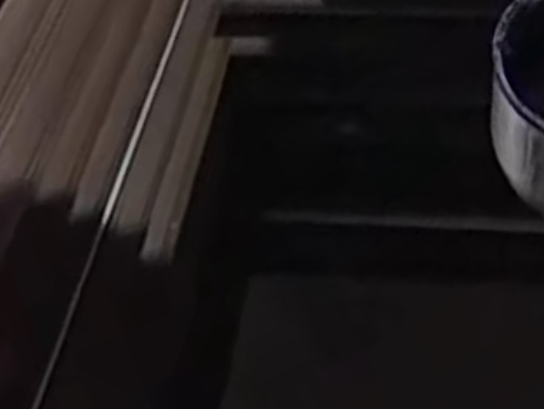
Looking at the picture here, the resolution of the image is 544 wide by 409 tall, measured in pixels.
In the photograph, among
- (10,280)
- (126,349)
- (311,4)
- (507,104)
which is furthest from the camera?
(126,349)

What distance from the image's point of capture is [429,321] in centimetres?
152.1

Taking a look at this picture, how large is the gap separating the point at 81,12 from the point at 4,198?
0.835 feet

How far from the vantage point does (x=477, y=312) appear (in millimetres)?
1524

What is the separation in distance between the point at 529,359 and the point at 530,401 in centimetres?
5.9

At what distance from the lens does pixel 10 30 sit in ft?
2.426

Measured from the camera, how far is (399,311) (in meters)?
1.513

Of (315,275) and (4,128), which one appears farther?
(315,275)

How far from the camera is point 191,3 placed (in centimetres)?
119.3

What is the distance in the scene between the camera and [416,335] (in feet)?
4.991

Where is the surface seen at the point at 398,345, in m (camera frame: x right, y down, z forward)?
(0.178, 0.199, 1.525)

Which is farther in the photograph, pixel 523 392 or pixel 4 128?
pixel 523 392

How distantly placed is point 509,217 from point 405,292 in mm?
179

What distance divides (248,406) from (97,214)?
25.86 inches

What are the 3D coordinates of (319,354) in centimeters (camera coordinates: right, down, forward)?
(6.7, 20.8, 151.2)

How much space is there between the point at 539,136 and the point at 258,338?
43.76 inches

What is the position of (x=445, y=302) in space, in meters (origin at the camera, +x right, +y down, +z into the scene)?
(0.244, 0.139, 1.518)

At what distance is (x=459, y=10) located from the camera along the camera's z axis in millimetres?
1211

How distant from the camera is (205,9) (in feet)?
4.005

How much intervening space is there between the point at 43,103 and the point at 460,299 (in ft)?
2.821

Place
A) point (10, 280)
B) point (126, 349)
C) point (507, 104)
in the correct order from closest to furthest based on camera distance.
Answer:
point (507, 104) < point (10, 280) < point (126, 349)

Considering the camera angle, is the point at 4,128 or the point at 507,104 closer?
the point at 507,104

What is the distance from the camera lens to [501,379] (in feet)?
5.061
